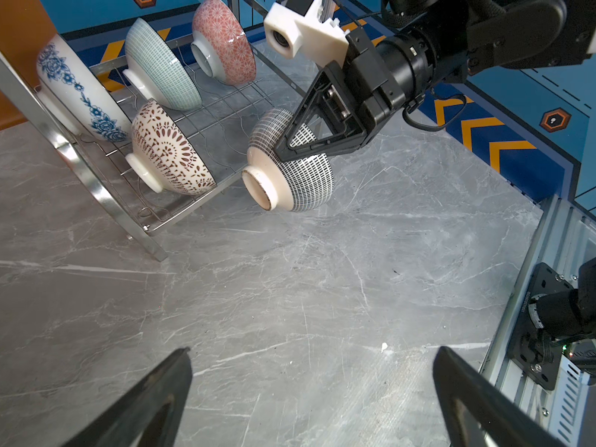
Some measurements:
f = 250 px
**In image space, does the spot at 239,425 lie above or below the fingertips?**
below

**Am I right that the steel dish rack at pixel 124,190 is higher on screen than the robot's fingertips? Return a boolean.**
true

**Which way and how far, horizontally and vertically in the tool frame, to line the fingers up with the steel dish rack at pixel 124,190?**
0.271 metres left, then 0.038 metres down

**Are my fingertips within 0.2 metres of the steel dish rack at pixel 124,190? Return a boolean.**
false

